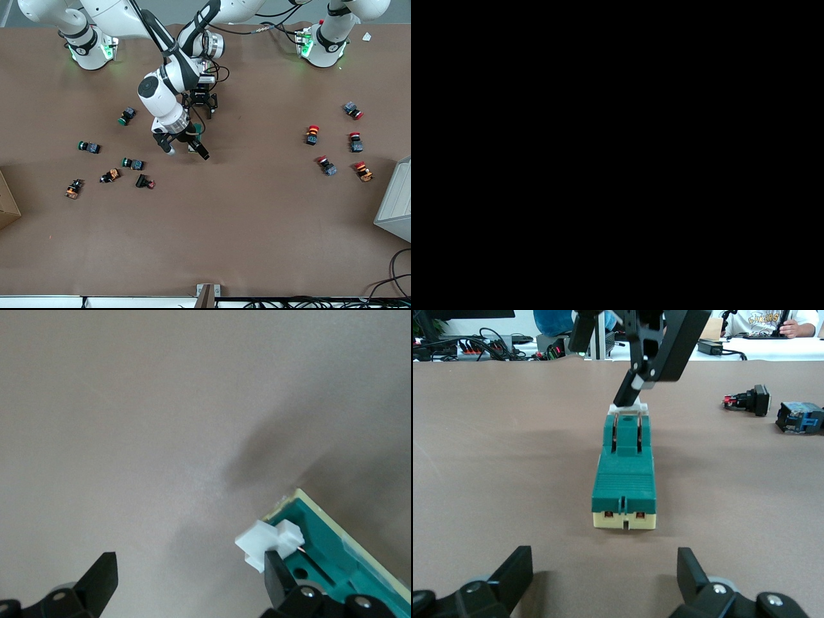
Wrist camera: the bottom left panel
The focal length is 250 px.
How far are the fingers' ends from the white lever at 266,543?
51 millimeters
